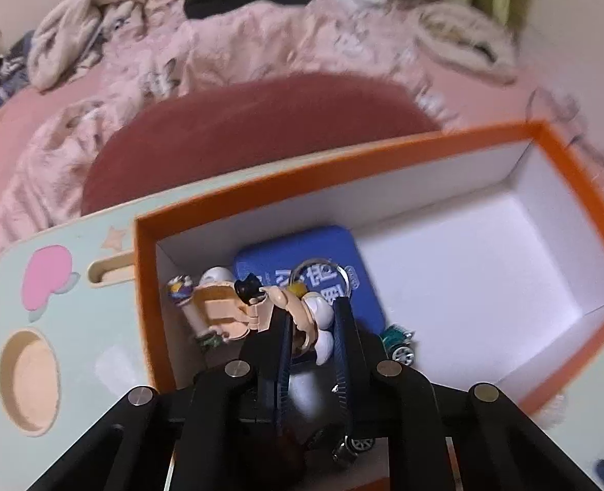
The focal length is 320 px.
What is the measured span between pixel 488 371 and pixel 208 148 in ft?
0.79

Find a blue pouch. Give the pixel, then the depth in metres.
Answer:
(271, 267), 0.151 metres

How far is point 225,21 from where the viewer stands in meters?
0.36

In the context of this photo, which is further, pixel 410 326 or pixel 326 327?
pixel 410 326

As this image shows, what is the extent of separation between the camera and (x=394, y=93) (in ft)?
0.88

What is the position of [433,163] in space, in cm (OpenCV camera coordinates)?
(6.9, -4.2, 15.2)

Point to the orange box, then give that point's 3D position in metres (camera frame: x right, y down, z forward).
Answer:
(415,144), at (0.053, -0.047, 0.136)

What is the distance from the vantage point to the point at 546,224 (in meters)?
0.17

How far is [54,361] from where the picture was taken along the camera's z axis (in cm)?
15.0

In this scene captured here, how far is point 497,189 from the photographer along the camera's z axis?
0.20 m

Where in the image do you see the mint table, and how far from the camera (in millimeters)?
(70, 339), 157 millimeters

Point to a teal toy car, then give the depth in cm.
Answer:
[397,339], 13.2 cm

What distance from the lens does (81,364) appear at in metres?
0.15

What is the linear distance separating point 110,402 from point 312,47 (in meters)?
0.47

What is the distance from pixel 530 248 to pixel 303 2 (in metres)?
0.84

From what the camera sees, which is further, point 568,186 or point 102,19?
point 102,19

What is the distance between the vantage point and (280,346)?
0.293 ft

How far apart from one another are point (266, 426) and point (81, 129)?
51.5 centimetres

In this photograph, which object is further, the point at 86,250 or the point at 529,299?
the point at 86,250

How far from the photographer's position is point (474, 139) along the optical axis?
144 millimetres

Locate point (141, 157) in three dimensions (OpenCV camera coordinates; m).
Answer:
(-0.130, -0.068, 0.224)
